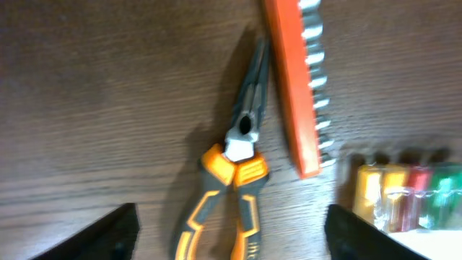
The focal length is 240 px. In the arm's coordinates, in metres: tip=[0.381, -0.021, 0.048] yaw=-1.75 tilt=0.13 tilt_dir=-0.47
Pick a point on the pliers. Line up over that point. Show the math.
Pliers: at (233, 163)
Going straight down, the gripper lands at: (226, 171)
Gap right in the picture ~ 0.003 m
Gap up in the picture ~ 0.004 m
Picture right, in the arm's axes = (cos(yaw), sin(yaw)) = (cos(-1.75), sin(-1.75)) = (-0.178, -0.984)
Picture up, in the arm's axes = (-sin(yaw), cos(yaw)) = (0.984, -0.178)
Move = gap right * picture right + gap up * picture up = 0.003 * (-0.178, -0.984) + 0.004 * (0.984, -0.178) = (0.003, -0.004) m
New position = tip + move = (0.381, -0.021) + (0.003, -0.004) = (0.384, -0.025) m
Length of the move = sqrt(0.003**2 + (-0.004)**2) = 0.005 m
Lined up already (within 0.02 m)? 0.005 < 0.02, so yes
